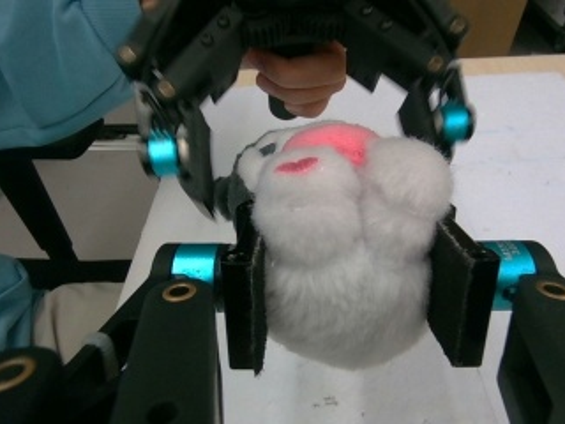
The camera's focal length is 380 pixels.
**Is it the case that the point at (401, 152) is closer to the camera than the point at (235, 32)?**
Yes

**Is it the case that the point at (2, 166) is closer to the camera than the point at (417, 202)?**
No

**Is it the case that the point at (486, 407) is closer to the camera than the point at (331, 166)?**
No

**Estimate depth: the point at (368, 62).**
~6.6 inches

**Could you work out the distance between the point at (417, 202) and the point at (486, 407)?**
~8.4 inches

